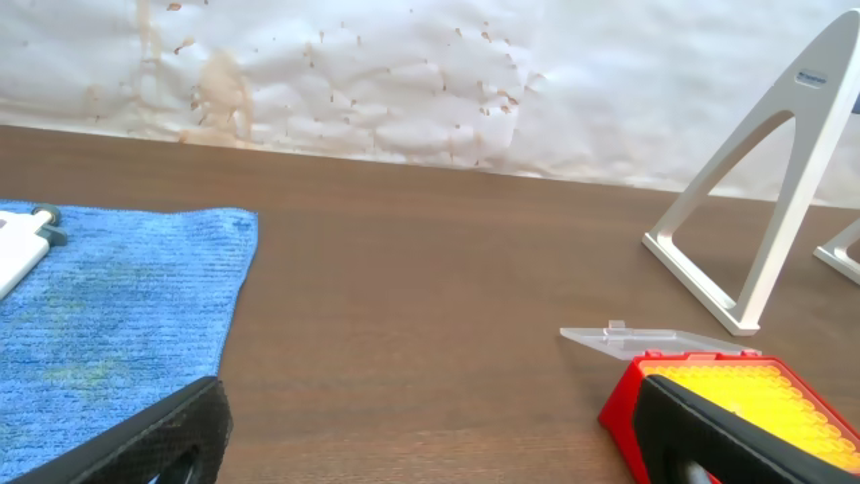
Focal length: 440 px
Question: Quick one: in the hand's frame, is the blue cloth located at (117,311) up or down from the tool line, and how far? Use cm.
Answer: It's 10.9cm down.

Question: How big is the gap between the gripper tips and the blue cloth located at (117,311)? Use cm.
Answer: Estimated at 30.8cm.

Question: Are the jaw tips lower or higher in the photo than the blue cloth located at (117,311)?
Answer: The jaw tips are lower in the photo.

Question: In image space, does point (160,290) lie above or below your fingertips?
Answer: Point (160,290) appears above the fingertips in the picture.

